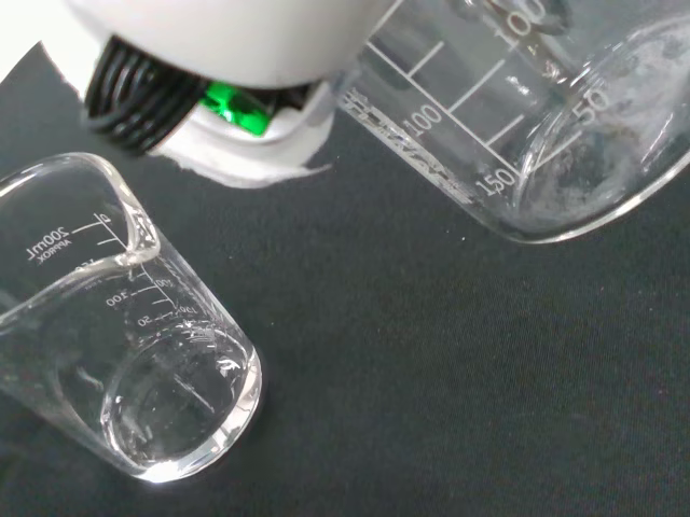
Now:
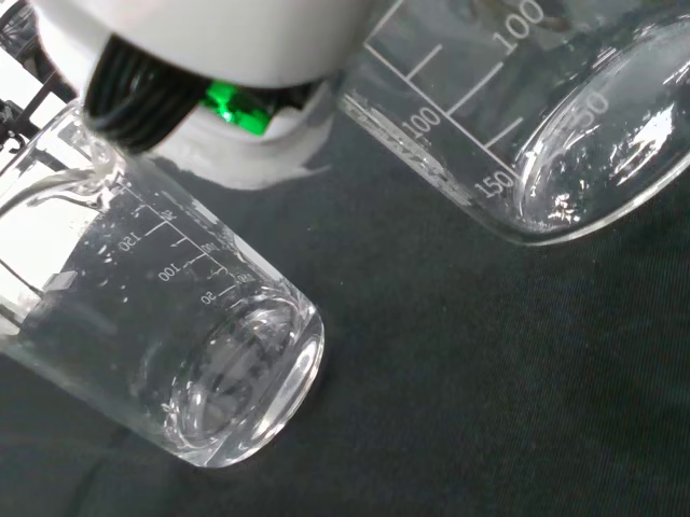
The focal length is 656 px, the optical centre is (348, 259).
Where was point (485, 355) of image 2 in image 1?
[410, 416]
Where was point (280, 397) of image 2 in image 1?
[226, 427]
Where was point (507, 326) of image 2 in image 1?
[426, 394]
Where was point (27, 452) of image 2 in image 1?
out of view
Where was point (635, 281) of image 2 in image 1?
[522, 377]
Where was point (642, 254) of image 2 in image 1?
[527, 356]
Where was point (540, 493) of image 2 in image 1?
out of view
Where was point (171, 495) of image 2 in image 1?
[107, 502]
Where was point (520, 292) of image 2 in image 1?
[436, 366]
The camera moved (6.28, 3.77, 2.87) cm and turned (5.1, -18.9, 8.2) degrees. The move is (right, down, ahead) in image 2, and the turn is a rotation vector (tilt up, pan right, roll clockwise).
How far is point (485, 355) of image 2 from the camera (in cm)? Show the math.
Match in image 1: (410, 416)
Lens distortion: small
Without the rotation = (410, 416) rotated by (-5.1, 18.9, -8.2) degrees = (679, 470)
Parallax in x = 679 − 485 = 194 px
Pixels from centre = 679 − 348 = 331 px
Depth = (focal length × move right − pixels from centre × move ahead) / parallax = (656 × 6.28 − 331 × 2.87) / 194 = (4119.68 − 949.97) / 194 = 3169.71 / 194 = 16.3 cm
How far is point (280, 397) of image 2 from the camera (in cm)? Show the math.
Match in image 1: (226, 427)
Lens distortion: small
Without the rotation = (226, 427) rotated by (-5.1, 18.9, -8.2) degrees = (474, 492)
Parallax in x = 474 − 280 = 194 px
Pixels from centre = 474 − 348 = 126 px
Depth = (focal length × move right − pixels from centre × move ahead) / parallax = (656 × 6.28 − 126 × 2.87) / 194 = (4119.68 − 361.62) / 194 = 3758.06 / 194 = 19.4 cm
